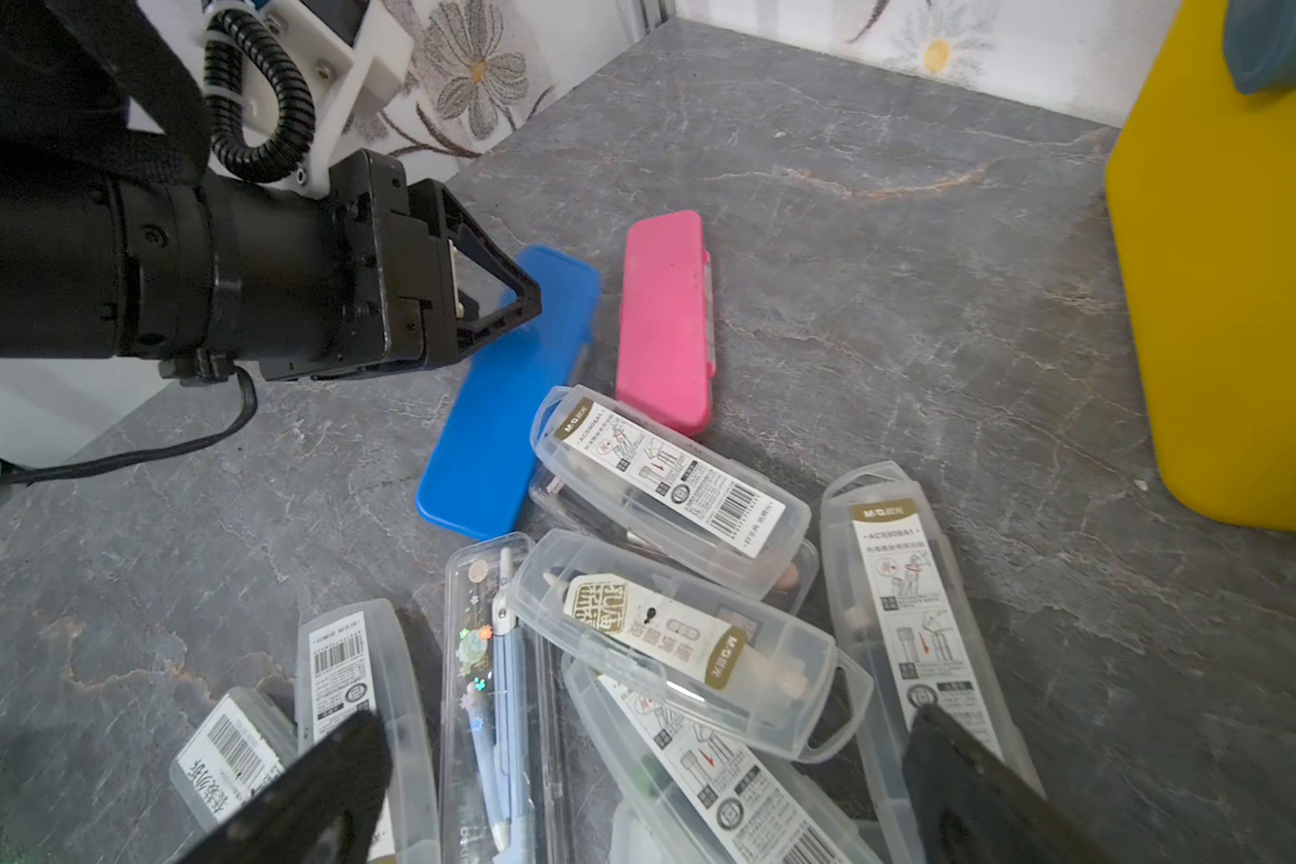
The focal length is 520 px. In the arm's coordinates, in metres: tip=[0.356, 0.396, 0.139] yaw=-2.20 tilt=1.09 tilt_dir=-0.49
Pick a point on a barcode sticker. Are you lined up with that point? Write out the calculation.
Barcode sticker: pixel (792, 862)
Where the gripper would land, going straight down: (705, 785)
Gap right in the image ≈ 0.023 m
Gap up in the image ≈ -0.017 m
Image right, in the arm's axes = (cos(yaw), sin(yaw)) = (cos(-2.20), sin(-2.20)) = (-0.589, -0.808)
Image up, in the arm's axes = (-sin(yaw), cos(yaw)) = (0.808, -0.589)
Move = gap right × image right + gap up × image up = 0.023 × (-0.589, -0.808) + (-0.017) × (0.808, -0.589) = (-0.027, -0.009) m
New position = tip + move = (0.356, 0.396) + (-0.027, -0.009) = (0.329, 0.387) m
Length of the move = √((-0.027)² + (-0.009)²) = 0.028 m
Lined up (within 0.02 m)? 0.028 ≥ 0.02, so no
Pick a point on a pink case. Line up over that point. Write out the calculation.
Pink case: pixel (668, 368)
Where the gripper would land, going straight down: (705, 785)
Gap right in the image ≈ -0.009 m
Gap up in the image ≈ 0.183 m
Image right, in the arm's axes = (cos(yaw), sin(yaw)) = (cos(-2.20), sin(-2.20)) = (-0.589, -0.808)
Image up, in the arm's axes = (-sin(yaw), cos(yaw)) = (0.808, -0.589)
Move = gap right × image right + gap up × image up = -0.009 × (-0.589, -0.808) + 0.183 × (0.808, -0.589) = (0.153, -0.101) m
New position = tip + move = (0.356, 0.396) + (0.153, -0.101) = (0.509, 0.295) m
Length of the move = √(0.153² + (-0.101)²) = 0.183 m
Lined up to begin with (within 0.02 m)? 0.183 ≥ 0.02, so no
